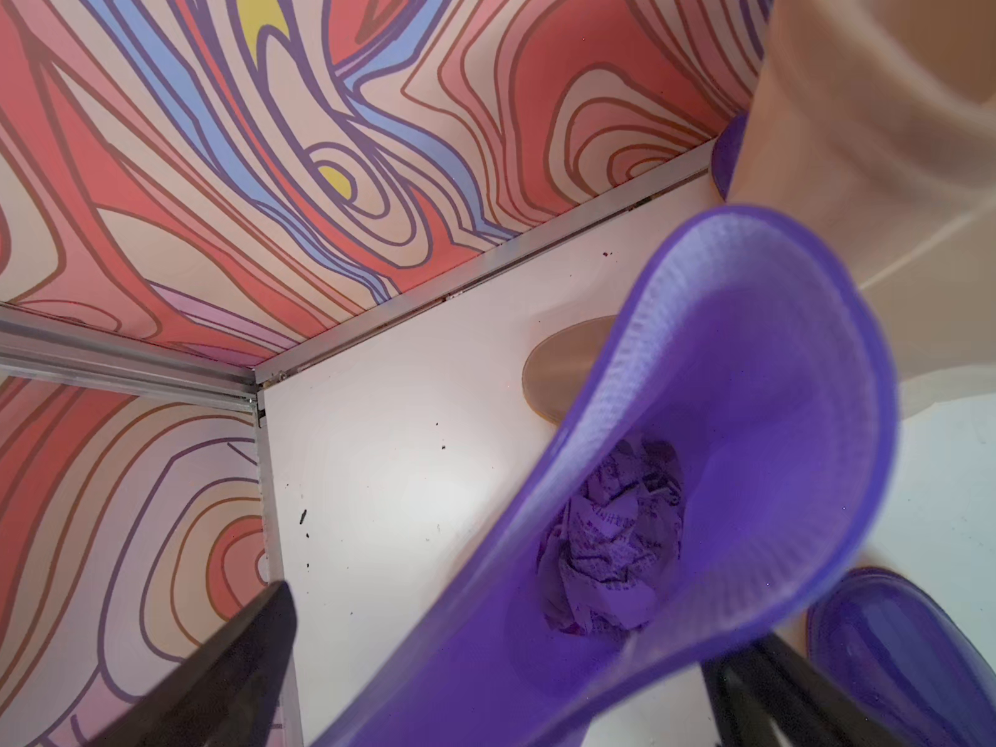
need the TCP aimed at the translucent purple rubber boot located at (888, 646), camera frame up or down? -> Down
How far do the arm's fingertips sit from the glossy beige rubber boot located at (562, 358)? -> 22.0 cm
What's the left-right separation from the fingertips to the translucent purple rubber boot located at (888, 646)? -> Right 20.7 cm
How far is the translucent purple rubber boot located at (888, 646) beyond where the jaws currently end, along the gripper axis? -> 7.2 cm
